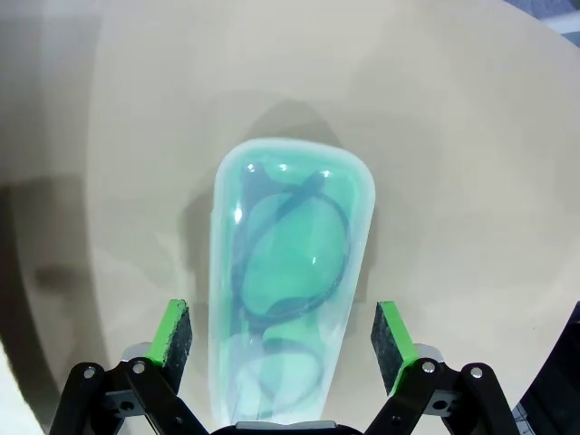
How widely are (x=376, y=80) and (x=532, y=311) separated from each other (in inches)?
6.87

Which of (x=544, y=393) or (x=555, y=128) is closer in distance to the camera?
(x=555, y=128)

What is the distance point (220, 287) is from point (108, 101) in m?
0.100

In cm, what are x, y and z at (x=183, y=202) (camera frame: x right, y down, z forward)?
(-4.8, -1.0, 14.1)

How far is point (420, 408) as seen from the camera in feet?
0.243

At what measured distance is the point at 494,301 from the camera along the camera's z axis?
163 mm

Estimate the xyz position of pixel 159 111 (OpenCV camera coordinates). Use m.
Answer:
(-0.056, -0.048, 0.127)

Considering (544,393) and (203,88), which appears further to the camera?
(544,393)

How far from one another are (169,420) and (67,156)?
0.131 metres

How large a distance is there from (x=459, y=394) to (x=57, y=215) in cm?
19.3

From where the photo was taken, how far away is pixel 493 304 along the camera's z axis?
164mm

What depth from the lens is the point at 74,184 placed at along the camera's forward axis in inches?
5.39

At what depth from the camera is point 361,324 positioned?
0.165 metres

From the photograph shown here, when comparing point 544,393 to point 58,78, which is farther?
point 544,393

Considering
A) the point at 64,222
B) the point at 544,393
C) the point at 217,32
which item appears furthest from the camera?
the point at 544,393

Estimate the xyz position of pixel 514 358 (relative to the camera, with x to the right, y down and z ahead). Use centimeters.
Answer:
(16.0, 9.6, 18.2)

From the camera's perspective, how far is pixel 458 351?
175 millimetres

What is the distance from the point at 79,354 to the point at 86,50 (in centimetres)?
18.3

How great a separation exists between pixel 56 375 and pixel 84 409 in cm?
17.9

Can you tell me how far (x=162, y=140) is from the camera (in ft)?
0.432

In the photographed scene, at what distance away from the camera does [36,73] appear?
0.117 meters

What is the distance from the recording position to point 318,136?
0.434ft

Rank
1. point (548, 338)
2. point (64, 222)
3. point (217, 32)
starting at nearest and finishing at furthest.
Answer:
point (217, 32)
point (64, 222)
point (548, 338)
